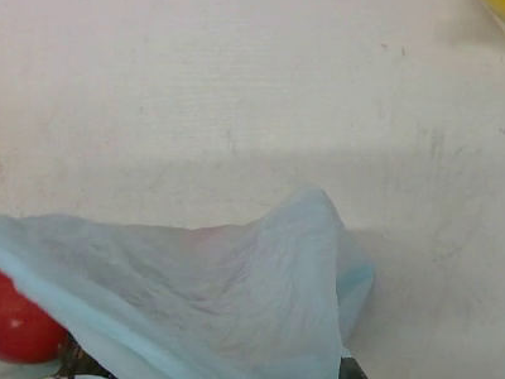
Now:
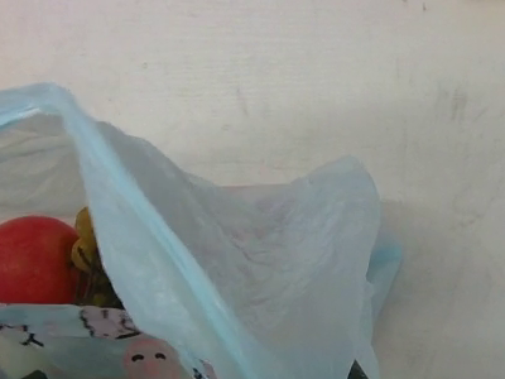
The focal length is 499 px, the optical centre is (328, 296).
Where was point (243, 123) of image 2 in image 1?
[233, 163]
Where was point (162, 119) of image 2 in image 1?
[156, 160]
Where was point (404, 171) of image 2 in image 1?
[386, 206]
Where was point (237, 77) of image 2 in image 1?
[228, 120]
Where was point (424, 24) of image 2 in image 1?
[403, 68]
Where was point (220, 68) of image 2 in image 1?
[211, 112]
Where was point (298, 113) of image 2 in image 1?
[285, 153]
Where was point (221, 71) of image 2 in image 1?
[212, 114]
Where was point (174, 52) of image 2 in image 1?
[168, 97]
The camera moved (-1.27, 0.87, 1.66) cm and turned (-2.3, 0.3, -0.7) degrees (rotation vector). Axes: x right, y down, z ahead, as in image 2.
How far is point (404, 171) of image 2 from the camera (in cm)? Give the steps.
In image 1: (386, 206)
Lens distortion: small
With the camera's turn undone = (386, 206) rotated by (2.3, -0.3, 0.7) degrees = (385, 186)
Disparity in x = 385 − 404 = -19 px
Pixels from centre = 385 − 328 = 57 px
Depth = (focal length × move right − pixels from centre × move ahead) / disparity = (499 × (-1.27) − 57 × 1.66) / (-19) = (-633.73 − 94.62) / (-19) = -728.35 / (-19) = 38.3 cm
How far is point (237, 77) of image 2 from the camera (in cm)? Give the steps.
In image 1: (228, 120)
Lens distortion: small
With the camera's turn undone = (228, 120) rotated by (2.3, -0.3, 0.7) degrees = (226, 96)
Disparity in y = 96 − 77 = 19 px
Pixels from centre = 96 − 296 = -200 px
Depth = (focal length × move down − pixels from centre × move ahead) / disparity = (499 × 0.87 − (-200) × 1.66) / 19 = (434.13 − (-332)) / 19 = 766.13 / 19 = 40.3 cm
